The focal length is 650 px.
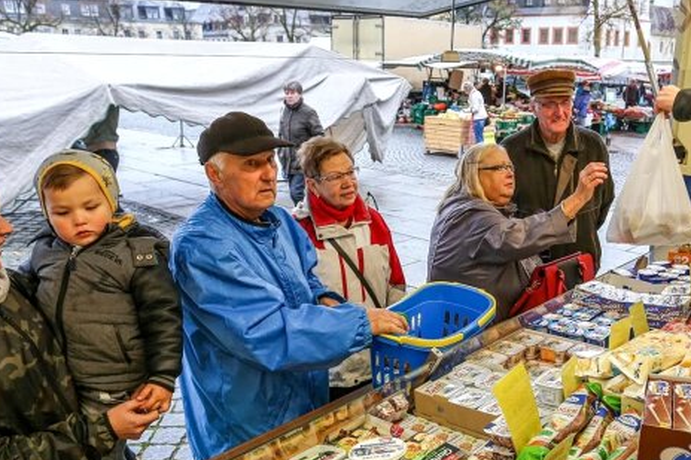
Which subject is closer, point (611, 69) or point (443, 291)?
point (443, 291)

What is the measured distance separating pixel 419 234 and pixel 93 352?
7.47 metres

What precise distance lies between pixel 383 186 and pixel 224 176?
11.1m

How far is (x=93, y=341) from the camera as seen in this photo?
7.15 feet

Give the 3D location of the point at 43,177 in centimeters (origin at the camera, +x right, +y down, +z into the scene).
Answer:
(-90, -15, 224)

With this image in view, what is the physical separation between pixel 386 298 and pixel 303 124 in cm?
642

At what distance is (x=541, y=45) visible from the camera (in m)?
28.2

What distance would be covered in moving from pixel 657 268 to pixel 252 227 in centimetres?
225

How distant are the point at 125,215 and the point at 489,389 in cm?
132

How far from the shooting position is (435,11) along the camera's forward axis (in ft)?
15.8

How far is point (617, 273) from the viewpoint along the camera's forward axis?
3.37 metres

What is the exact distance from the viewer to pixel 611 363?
2044 mm

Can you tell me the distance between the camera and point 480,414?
1.86 meters

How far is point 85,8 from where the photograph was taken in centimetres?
320

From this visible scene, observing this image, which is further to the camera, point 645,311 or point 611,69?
point 611,69

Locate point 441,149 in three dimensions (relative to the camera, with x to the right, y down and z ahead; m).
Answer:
(2.70, -2.18, 18.07)

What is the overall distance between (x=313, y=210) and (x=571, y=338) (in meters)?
1.24

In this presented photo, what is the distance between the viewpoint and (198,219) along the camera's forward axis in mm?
2256

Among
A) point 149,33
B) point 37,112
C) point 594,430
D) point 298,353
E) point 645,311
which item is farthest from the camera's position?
point 37,112

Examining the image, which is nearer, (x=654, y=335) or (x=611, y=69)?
(x=654, y=335)

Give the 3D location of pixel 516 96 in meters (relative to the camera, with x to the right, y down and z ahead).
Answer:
(6.63, -5.14, 25.09)

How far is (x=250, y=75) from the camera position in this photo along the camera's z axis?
9.40 meters

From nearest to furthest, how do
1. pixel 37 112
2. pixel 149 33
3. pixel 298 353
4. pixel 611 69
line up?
1. pixel 298 353
2. pixel 149 33
3. pixel 37 112
4. pixel 611 69
